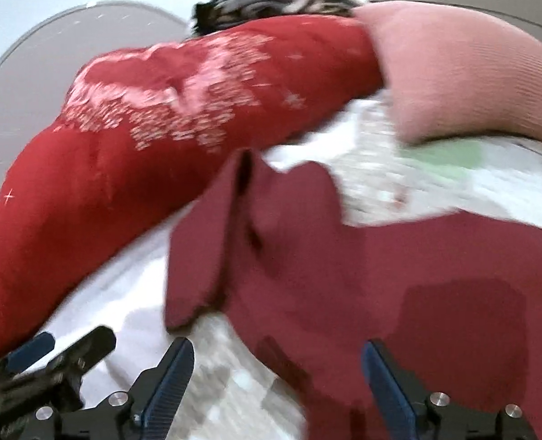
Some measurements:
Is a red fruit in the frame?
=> No
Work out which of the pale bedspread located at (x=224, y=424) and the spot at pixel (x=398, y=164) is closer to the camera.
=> The pale bedspread located at (x=224, y=424)
